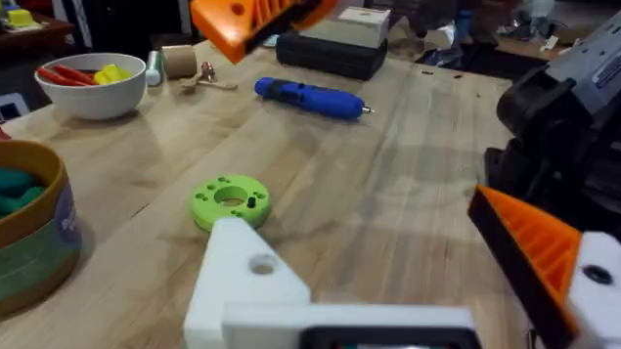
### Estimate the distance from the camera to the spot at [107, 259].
0.346 meters

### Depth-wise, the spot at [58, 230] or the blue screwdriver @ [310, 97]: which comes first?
the spot at [58, 230]

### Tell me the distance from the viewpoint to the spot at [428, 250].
0.388 meters

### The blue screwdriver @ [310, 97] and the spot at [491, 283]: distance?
0.402 meters

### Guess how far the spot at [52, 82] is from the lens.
0.529 meters

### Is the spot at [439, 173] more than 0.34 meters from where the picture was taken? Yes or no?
yes

